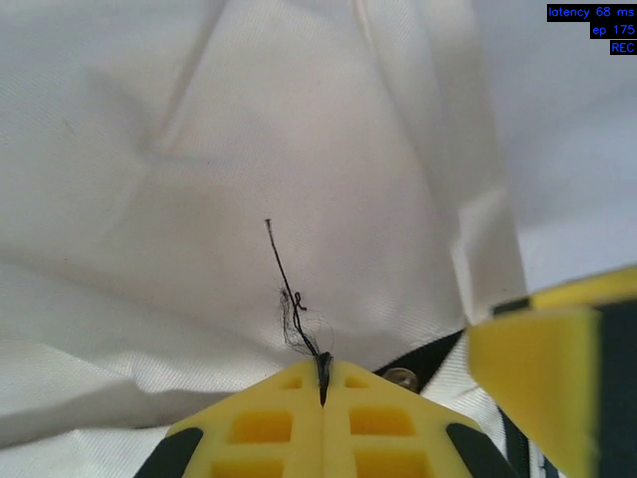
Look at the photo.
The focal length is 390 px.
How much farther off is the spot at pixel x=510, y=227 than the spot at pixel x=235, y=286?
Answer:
Roughly 3.6 cm.
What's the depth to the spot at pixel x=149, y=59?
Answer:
Roughly 20.6 cm.
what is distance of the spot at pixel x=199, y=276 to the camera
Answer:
Roughly 20.3 cm.
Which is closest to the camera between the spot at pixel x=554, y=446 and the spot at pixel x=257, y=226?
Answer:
The spot at pixel x=554, y=446.
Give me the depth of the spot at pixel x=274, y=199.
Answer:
Roughly 21.4 cm.
